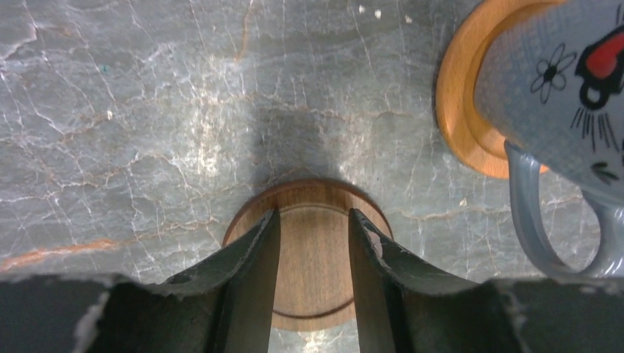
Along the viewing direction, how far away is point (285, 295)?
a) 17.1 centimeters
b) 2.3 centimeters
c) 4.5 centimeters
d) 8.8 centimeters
a) 17.1 centimeters

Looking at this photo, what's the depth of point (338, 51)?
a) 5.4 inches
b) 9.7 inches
a) 5.4 inches

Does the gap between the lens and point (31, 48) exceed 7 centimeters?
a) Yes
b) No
a) Yes

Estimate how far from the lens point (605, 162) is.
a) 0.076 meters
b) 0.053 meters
a) 0.076 meters

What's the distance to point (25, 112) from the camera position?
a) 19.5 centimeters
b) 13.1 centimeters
b) 13.1 centimeters

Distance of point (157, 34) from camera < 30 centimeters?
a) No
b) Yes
b) Yes

